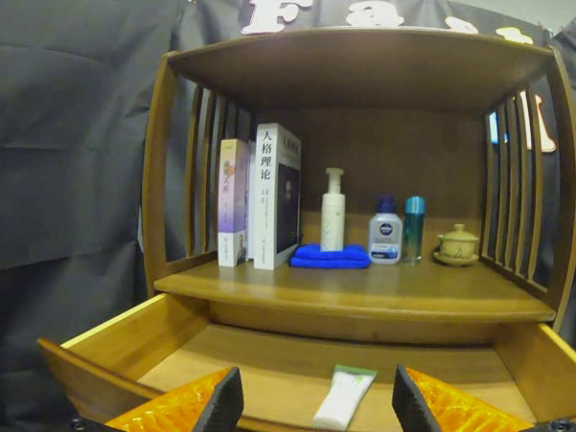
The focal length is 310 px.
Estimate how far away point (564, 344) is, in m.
0.234
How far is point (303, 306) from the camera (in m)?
0.329
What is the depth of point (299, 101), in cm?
56.2
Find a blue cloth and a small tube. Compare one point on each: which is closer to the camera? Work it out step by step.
Blue cloth: at (351, 259), depth ≈ 50.2 cm
Small tube: at (351, 378), depth ≈ 33.9 cm
Compare the depths: 33.9 < 50.2
Closer: small tube
